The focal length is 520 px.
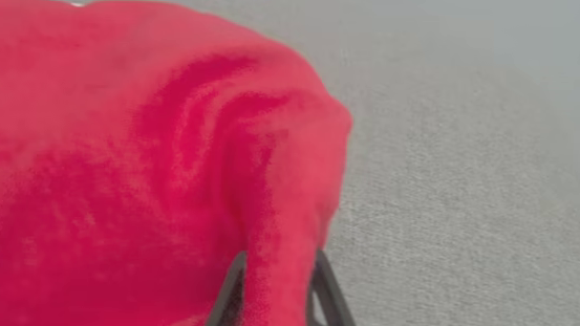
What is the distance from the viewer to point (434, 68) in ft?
1.036

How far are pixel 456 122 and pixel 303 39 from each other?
92mm

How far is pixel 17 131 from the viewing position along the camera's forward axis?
0.150 metres

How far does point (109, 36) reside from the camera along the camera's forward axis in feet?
0.614

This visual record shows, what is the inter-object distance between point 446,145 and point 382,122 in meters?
0.036

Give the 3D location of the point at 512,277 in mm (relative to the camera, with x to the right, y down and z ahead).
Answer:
(94, 48, 218)

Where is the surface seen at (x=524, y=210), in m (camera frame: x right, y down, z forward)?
(0.114, 0.023, 0.255)

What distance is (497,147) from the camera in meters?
0.284

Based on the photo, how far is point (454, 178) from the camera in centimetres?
24.7

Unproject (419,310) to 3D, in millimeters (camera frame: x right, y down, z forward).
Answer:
(47, 54, 186)

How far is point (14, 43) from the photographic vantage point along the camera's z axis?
7.13 inches

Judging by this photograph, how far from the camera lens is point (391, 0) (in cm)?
63.8

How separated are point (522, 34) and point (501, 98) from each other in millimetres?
372

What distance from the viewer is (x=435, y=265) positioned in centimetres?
20.4

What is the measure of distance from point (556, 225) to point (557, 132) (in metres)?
0.102

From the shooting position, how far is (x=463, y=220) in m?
0.229
